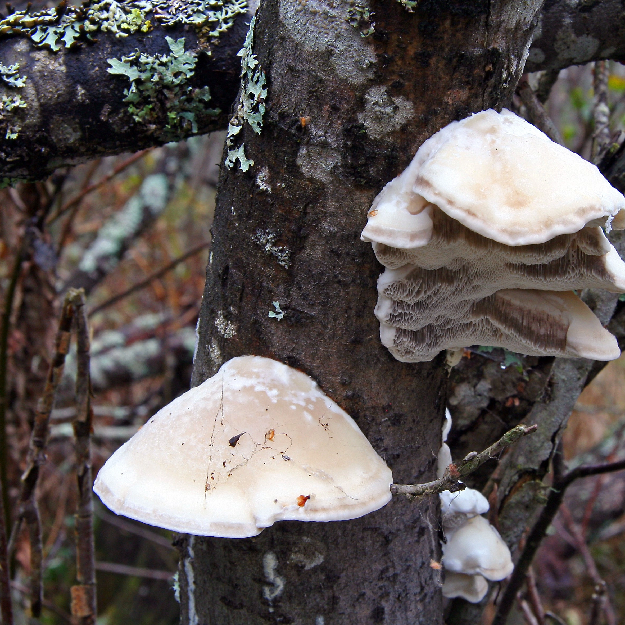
The camera's distance to the trametes suaveolens mushroom at column 246, row 457 comes out to 250 millimetres.
Depth comparison of the spot at pixel column 349, row 32 and the spot at pixel column 82, row 141: the farther is the spot at pixel column 82, row 141.
Between the spot at pixel column 345, row 55 and the spot at pixel column 228, row 325, the lens is nearest to the spot at pixel column 345, row 55.
In the real scene, the spot at pixel column 228, row 325 and the trametes suaveolens mushroom at column 246, row 457 are separated by 54 millimetres, point to point.
The spot at pixel column 349, row 32 and the spot at pixel column 82, row 141 are 142 millimetres apart.
